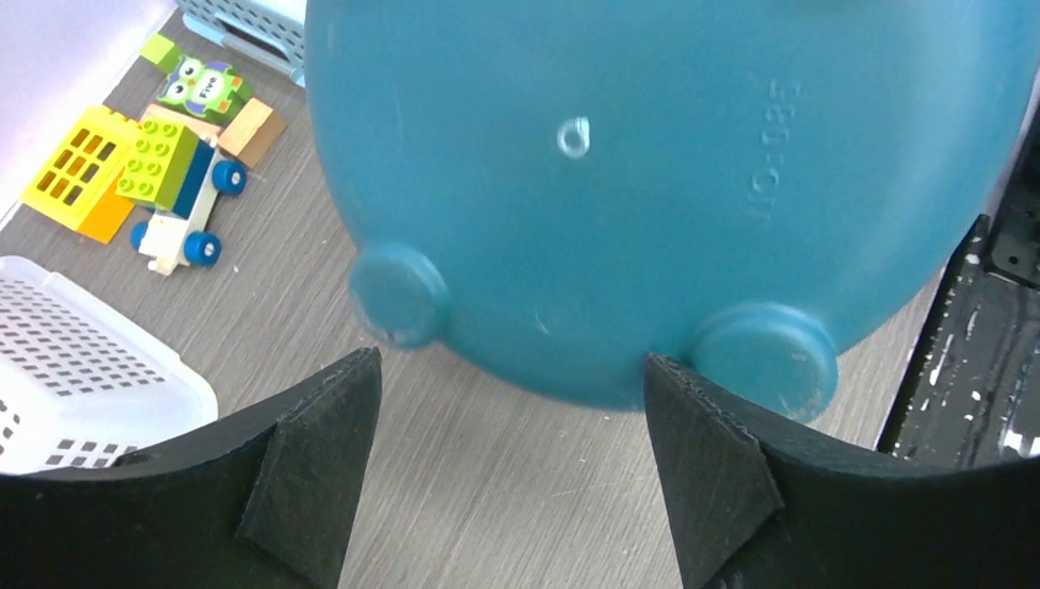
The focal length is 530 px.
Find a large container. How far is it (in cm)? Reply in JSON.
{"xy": [681, 178], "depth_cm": 14.0}
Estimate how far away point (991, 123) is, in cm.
12.7
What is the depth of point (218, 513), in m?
0.070
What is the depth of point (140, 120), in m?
0.470
